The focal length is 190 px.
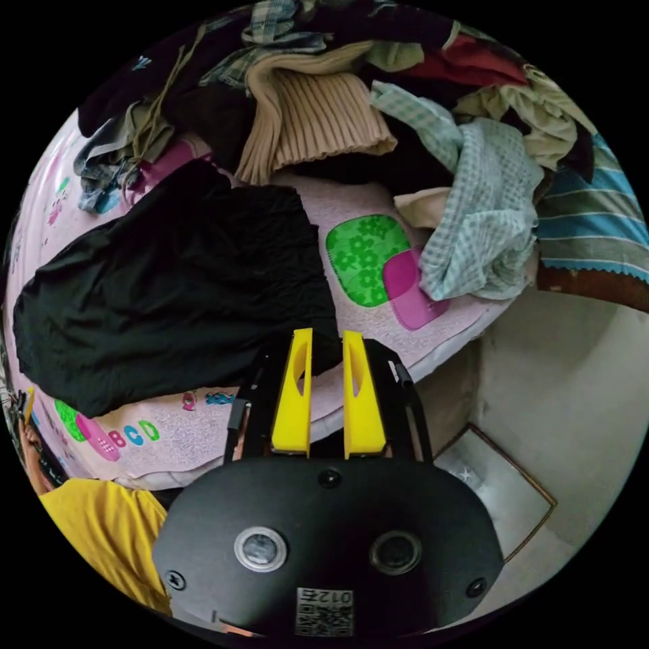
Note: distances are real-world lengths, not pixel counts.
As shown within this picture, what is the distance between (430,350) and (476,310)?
0.144 meters

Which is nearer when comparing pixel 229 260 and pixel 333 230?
pixel 229 260

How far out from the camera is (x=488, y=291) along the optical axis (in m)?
0.270

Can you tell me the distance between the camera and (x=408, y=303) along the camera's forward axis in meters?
0.248

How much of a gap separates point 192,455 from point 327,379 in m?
0.230

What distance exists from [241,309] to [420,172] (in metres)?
0.259

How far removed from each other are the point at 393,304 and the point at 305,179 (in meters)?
0.200

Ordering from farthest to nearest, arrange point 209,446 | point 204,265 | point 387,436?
point 209,446 > point 204,265 > point 387,436

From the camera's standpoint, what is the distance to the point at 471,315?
28.8 cm

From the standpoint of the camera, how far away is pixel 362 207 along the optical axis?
217 mm

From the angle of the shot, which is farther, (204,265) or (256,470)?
(204,265)

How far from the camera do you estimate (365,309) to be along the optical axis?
9.20 inches

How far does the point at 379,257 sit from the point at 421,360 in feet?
0.536

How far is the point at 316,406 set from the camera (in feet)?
0.755

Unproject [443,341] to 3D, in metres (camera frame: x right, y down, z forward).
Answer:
(0.191, 0.019, 0.274)

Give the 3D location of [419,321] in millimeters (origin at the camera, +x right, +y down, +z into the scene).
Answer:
(136, -12, 256)

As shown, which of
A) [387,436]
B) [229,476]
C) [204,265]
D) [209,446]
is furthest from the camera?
[209,446]

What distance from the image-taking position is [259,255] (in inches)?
7.30

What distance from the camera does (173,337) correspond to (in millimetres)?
165

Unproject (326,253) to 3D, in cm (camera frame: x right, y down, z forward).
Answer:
(0.0, -9.0, 21.5)

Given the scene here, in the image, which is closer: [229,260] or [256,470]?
[256,470]

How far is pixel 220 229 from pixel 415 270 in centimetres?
25.3

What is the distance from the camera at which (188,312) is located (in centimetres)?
17.0
